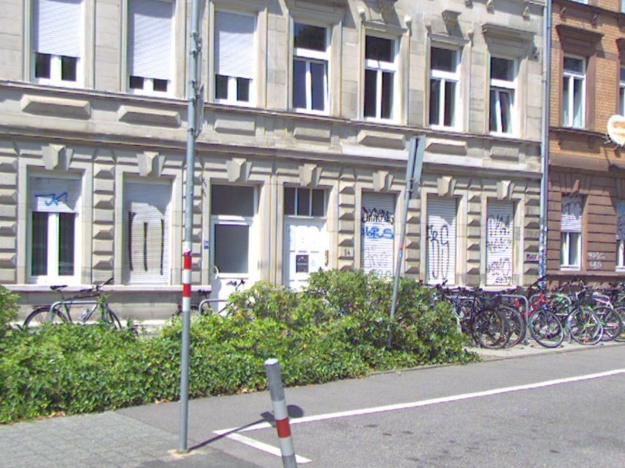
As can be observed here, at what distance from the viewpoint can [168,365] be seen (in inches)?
303

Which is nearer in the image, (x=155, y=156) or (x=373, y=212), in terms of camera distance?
(x=155, y=156)

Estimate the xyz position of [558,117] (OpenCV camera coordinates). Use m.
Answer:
(6.47, -2.94, 20.32)

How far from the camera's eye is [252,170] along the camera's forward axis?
1628 cm

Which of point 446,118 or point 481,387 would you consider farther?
point 446,118

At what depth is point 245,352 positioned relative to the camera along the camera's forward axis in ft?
31.1

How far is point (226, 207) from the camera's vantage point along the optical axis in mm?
17505

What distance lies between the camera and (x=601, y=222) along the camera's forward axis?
2103 centimetres

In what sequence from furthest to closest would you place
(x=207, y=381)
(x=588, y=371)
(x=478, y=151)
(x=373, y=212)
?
(x=478, y=151)
(x=373, y=212)
(x=588, y=371)
(x=207, y=381)

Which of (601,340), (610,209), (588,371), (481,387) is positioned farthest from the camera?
(610,209)

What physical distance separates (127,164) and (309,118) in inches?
168

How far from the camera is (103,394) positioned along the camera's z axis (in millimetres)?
6968

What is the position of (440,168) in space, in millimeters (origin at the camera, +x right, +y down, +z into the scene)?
(3104, -1523, 18537)

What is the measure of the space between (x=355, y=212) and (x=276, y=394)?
9834mm

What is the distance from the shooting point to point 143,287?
15.1 m

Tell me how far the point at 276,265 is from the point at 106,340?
7.28 metres

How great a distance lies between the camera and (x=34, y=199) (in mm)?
14444

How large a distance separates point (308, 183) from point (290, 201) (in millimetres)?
587

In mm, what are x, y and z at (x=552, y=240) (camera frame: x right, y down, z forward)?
(6316, 173, 20158)

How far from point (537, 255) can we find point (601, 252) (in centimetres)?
241

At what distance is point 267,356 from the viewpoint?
9.38 meters

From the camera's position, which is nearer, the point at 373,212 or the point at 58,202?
the point at 58,202

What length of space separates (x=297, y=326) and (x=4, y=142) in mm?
7294
